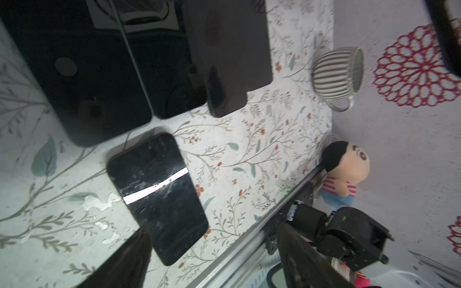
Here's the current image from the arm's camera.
Prompt: By the rule that equal-sized things look smaller with distance, which of two equal-sized objects at these positions would seem largest, the phone or the striped mug?
Response: The phone.

Prompt: Which way does the striped mug slide in the picture if it's pulled toward the phone, left or right?
Response: Left.

Prompt: If something were placed exactly halfway between the phone and the striped mug, would it appear to the right of the phone?
Response: Yes.

Prompt: If the striped mug were moved to exactly where the phone is, would it look smaller in the photo?
Response: No.

Prompt: If paint floods the photo upward from the bottom, does the phone stay clear of it longer than the striped mug?
Response: No.

